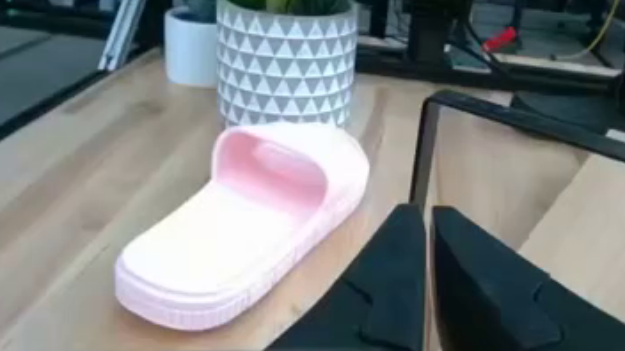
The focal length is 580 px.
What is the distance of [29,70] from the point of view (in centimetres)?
68.3

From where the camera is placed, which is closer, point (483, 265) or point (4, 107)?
point (483, 265)

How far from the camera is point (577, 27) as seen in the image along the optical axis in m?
4.47

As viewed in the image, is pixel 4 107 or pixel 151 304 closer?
pixel 151 304

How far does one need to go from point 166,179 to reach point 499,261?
1.390 feet

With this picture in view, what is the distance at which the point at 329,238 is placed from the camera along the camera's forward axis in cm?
41.9

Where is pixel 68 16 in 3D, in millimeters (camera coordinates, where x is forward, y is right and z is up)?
(826, -333, 221)

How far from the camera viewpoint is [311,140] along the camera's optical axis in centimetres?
42.4

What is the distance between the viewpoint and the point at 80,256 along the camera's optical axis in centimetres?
38.7

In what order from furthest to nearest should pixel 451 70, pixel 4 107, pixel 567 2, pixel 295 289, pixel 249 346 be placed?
pixel 567 2 > pixel 451 70 > pixel 4 107 > pixel 295 289 > pixel 249 346

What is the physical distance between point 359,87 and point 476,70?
0.16m

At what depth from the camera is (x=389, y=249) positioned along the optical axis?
0.09 m

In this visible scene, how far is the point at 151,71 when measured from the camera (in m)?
0.70

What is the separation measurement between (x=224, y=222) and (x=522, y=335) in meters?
0.34

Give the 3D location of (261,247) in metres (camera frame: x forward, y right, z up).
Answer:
(0.373, -0.030, -0.044)

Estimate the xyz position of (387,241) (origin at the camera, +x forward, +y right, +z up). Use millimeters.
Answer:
(88, 12, -10)

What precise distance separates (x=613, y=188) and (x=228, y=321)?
29.1cm

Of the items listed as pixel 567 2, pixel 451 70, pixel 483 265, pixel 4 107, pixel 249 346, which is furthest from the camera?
pixel 567 2

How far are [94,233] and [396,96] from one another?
15.37 inches

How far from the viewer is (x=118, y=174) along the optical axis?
483 mm

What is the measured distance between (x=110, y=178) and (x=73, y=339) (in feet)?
0.58

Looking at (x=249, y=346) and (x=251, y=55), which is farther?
(x=251, y=55)

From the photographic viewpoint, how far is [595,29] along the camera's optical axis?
4440 mm
